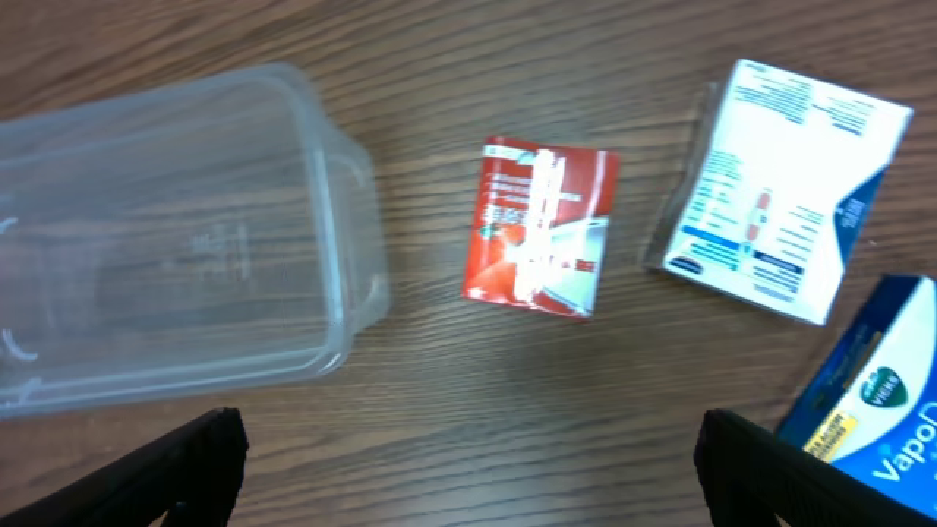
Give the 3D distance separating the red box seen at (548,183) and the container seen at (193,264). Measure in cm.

23.7 centimeters.

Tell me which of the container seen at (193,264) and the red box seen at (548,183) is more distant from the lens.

The container.

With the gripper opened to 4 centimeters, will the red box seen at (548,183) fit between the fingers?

No.

